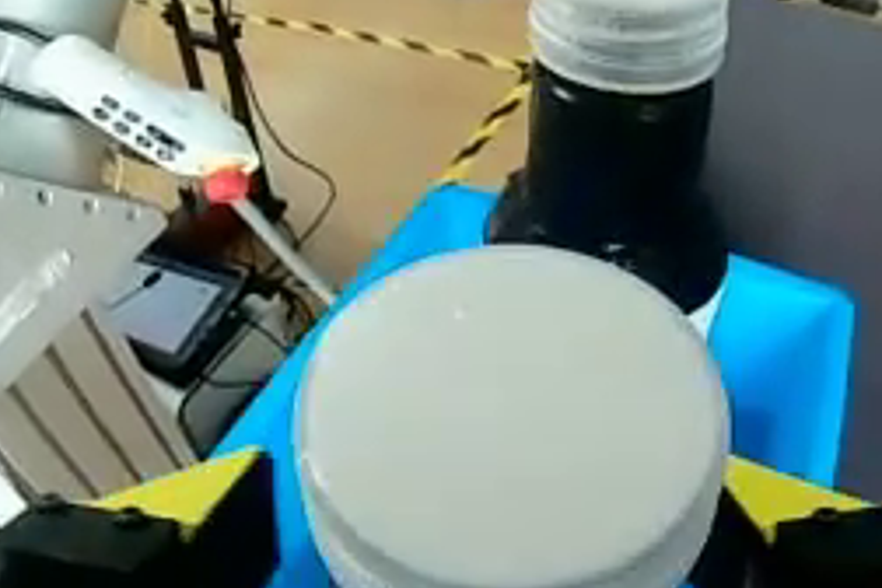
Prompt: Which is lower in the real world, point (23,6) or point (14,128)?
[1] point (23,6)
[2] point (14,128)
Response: 2

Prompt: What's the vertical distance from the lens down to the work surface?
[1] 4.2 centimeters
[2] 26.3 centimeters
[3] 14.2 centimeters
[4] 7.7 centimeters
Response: 2

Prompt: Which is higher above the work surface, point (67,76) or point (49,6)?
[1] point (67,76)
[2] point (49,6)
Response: 2

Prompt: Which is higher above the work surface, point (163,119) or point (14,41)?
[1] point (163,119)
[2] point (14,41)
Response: 2

